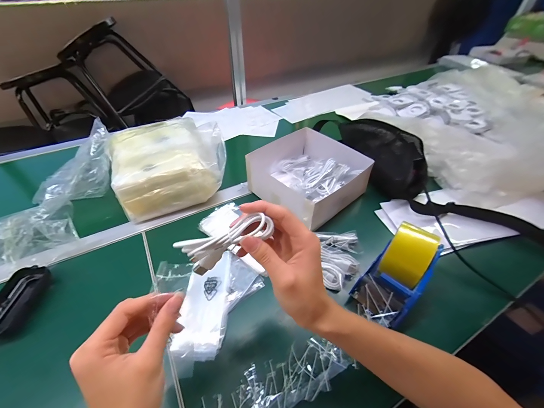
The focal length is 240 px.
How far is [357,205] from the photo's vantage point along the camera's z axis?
0.55 meters

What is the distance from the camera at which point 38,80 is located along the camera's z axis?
1100mm

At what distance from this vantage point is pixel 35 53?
1512 mm

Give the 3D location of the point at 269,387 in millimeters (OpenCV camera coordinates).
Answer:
(-4, 242, 316)

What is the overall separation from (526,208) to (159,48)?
69.52 inches

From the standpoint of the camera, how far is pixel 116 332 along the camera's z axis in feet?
0.69

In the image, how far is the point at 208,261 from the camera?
0.806 feet

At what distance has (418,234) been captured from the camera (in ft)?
1.21

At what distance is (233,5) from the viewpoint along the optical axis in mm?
730

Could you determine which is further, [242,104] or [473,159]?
[242,104]

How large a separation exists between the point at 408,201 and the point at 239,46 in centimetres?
72.1

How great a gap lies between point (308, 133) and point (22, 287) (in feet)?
2.10

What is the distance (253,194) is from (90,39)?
1223mm

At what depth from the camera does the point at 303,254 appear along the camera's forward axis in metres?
0.24

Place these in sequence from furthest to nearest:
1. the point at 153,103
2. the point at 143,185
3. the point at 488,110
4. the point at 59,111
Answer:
1. the point at 153,103
2. the point at 59,111
3. the point at 488,110
4. the point at 143,185

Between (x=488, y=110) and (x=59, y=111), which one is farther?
(x=59, y=111)

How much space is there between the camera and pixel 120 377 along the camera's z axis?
19.6 cm

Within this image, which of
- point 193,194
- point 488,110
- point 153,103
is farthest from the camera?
point 153,103

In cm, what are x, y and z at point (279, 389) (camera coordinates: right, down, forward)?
(0.9, 24.3, 31.4)

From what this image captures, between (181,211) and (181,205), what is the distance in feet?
0.09

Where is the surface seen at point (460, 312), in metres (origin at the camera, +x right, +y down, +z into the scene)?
(0.300, 0.172, 0.383)

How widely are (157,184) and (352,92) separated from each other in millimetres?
891

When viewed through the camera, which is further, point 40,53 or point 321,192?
point 40,53
